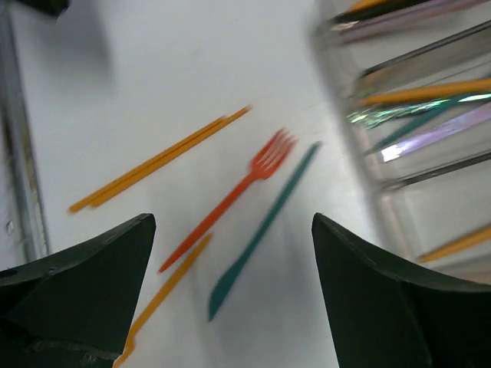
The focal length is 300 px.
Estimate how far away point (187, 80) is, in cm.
29.1
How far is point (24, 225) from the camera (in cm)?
32.9
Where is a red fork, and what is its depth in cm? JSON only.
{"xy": [231, 195], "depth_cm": 27.6}
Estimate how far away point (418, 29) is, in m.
0.248
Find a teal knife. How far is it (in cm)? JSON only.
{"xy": [261, 231], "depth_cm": 27.0}
